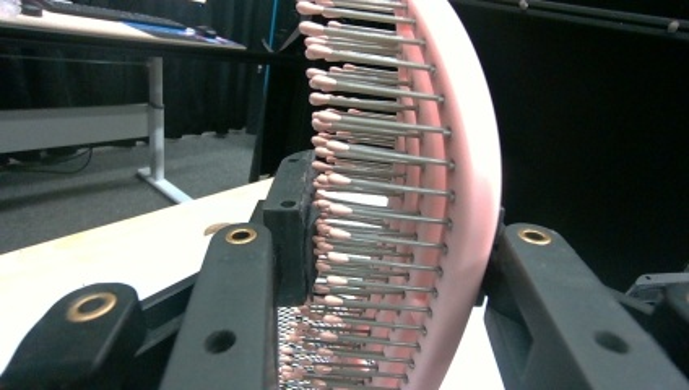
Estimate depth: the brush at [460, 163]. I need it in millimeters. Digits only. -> 77
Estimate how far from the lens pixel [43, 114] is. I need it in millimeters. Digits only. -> 1314
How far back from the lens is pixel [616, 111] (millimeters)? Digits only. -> 858
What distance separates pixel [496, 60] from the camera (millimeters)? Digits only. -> 985
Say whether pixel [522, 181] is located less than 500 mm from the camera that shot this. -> no
